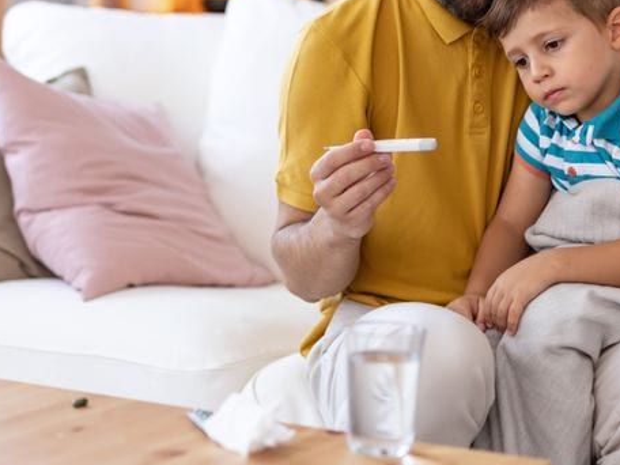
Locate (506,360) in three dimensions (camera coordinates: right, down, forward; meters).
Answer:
(0.21, 0.14, 1.66)

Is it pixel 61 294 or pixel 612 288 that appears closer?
pixel 612 288

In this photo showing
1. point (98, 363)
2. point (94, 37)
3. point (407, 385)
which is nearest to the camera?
point (407, 385)

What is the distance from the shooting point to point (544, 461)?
1.28m

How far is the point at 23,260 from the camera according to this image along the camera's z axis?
8.05 feet

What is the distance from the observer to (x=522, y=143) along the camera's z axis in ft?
5.91

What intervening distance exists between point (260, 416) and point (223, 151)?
54.1 inches

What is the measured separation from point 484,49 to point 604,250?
30 cm

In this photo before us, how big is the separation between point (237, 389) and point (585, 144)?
0.62 m

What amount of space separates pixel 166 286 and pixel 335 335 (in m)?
0.64

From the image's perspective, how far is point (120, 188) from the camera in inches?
97.5

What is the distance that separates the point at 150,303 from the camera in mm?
2258

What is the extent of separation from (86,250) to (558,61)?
93 cm

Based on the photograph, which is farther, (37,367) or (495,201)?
(37,367)

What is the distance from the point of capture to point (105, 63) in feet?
9.08

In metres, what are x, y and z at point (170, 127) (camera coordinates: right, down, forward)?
(-0.24, -0.18, 2.72)

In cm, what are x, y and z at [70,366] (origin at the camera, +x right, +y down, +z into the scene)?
(-34, 19, 218)

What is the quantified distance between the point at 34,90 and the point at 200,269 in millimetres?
413

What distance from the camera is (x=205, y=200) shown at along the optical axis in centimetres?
259

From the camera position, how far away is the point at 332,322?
1835 mm

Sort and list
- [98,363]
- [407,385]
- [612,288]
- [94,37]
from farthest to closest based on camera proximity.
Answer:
[94,37]
[98,363]
[612,288]
[407,385]

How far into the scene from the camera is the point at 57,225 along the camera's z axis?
7.90 feet

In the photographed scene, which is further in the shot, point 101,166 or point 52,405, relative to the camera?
point 101,166
